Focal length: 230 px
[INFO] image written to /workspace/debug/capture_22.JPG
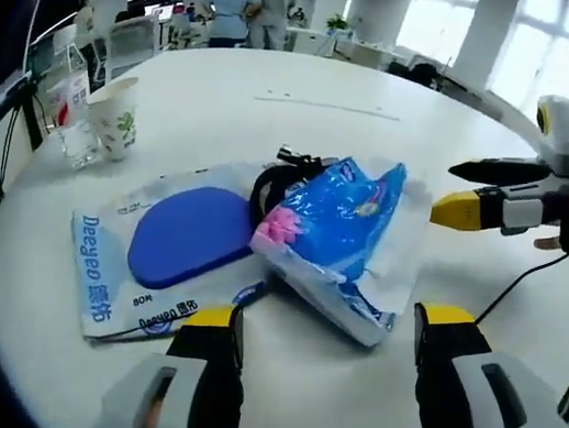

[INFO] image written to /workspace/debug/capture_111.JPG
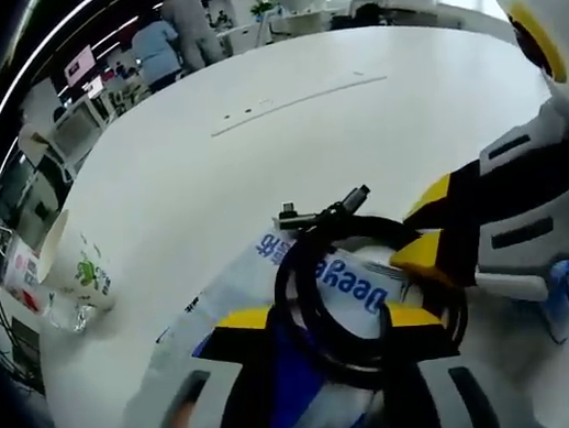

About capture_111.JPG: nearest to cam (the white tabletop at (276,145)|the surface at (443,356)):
The surface at (443,356)
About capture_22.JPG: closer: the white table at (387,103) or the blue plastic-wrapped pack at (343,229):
The blue plastic-wrapped pack
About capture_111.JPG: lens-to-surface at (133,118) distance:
54.6 cm
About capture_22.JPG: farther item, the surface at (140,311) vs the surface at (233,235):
The surface at (233,235)
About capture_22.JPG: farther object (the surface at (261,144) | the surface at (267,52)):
The surface at (267,52)
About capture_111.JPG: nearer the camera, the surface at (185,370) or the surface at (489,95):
The surface at (185,370)
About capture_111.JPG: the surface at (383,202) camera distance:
16.8 cm
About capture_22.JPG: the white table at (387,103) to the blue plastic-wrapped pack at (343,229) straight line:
47.6 cm
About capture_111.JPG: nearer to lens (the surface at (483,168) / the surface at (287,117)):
The surface at (483,168)
